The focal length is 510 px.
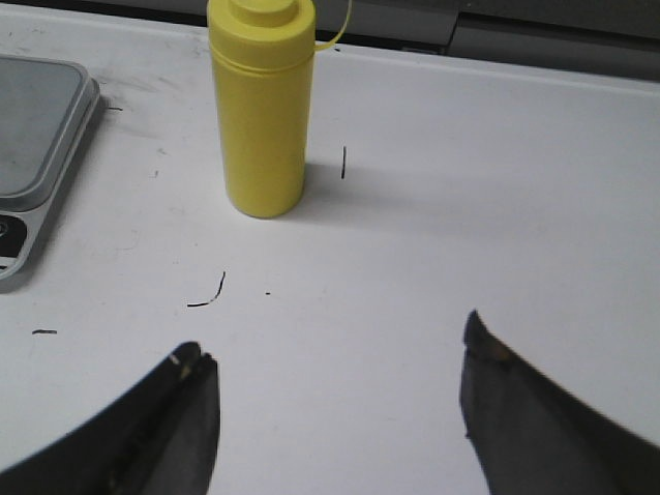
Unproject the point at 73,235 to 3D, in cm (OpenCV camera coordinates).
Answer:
(-19.0, -0.9, 37.9)

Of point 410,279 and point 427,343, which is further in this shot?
point 410,279

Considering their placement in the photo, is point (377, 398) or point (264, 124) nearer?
point (264, 124)

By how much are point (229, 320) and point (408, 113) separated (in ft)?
0.87

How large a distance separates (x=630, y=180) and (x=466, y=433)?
293 millimetres

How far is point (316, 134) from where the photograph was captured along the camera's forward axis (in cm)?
46.0

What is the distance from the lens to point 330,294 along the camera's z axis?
375 mm

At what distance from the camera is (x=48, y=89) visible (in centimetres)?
40.4

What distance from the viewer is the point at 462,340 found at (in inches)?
14.44

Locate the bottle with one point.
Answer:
(260, 114)

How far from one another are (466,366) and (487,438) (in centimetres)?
1.6

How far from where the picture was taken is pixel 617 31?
49.8 centimetres

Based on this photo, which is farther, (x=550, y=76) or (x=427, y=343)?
(x=550, y=76)

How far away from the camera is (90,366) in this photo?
1.084 ft

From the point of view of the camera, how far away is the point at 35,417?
0.31m

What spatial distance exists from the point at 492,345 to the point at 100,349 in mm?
300

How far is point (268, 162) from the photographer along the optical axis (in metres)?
0.35

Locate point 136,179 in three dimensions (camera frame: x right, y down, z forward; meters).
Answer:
(-0.157, -0.055, 0.412)
